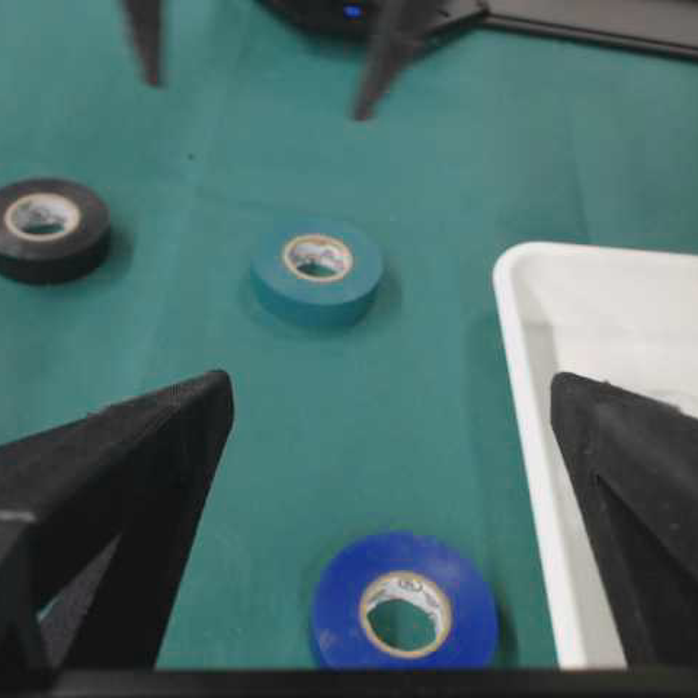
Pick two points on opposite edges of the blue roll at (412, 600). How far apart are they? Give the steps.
Actual size ≈ 7.0 cm
Opposite edges: (314, 600), (493, 600)
Apparent size = 493 - 314 = 179 px
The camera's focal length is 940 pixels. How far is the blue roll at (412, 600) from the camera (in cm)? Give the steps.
Depth = focal length * actual size / apparent size = 940 * 7.0 / 179 = 36.8 cm
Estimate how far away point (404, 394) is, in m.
0.459
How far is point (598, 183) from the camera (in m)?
0.612
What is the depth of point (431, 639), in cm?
36.7
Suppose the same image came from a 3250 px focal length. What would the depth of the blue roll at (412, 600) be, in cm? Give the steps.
Depth = focal length * actual size / apparent size = 3250 * 7.0 / 179 = 127.1 cm
